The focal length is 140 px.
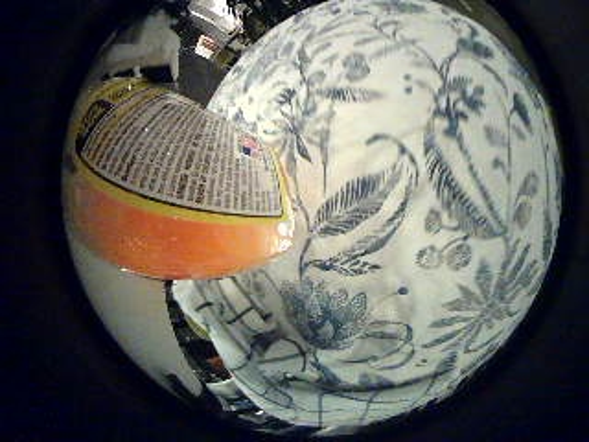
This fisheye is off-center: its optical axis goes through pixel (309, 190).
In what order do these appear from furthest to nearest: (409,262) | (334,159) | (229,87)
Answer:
1. (229,87)
2. (334,159)
3. (409,262)

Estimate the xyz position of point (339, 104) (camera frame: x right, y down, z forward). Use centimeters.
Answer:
(2.1, -6.4, 10.0)

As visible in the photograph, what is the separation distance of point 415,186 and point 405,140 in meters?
0.029

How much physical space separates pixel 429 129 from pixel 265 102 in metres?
0.175

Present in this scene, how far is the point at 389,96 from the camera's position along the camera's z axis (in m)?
0.080

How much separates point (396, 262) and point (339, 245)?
0.038 meters

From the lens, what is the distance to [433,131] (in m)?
0.064

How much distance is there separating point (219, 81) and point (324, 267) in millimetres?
1654

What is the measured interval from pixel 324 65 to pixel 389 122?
96mm

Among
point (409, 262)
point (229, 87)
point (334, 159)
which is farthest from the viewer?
point (229, 87)

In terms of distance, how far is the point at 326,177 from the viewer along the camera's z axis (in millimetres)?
99

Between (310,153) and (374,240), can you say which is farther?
(310,153)

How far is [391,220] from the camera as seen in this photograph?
2.87 inches

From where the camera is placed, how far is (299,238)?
10.4 centimetres

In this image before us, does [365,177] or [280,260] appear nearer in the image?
[365,177]

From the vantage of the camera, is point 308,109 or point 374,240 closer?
point 374,240

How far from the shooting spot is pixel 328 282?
0.087 metres

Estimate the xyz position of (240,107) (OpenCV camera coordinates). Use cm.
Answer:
(-12.2, -12.9, 19.7)

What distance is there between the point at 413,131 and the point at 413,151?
0.53 inches

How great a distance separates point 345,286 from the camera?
8.0 cm

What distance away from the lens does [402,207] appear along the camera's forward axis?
7.1 centimetres

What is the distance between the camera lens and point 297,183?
11.2cm

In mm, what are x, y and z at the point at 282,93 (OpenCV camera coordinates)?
(-36, -106, 141)
